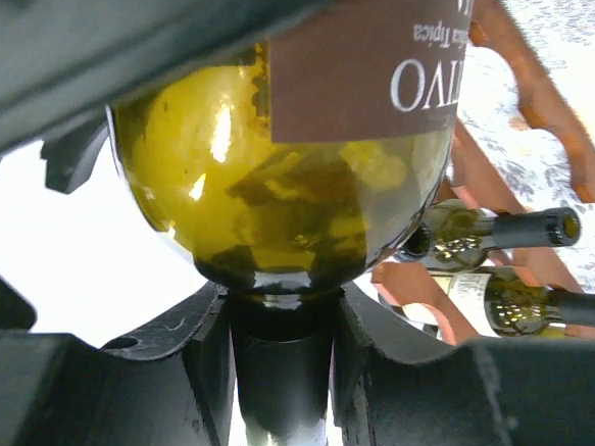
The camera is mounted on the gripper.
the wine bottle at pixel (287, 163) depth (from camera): 6.7 cm.
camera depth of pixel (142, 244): 60.6 cm.
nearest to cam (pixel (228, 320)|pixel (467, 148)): Pixel (228, 320).
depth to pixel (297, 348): 10.2 cm.
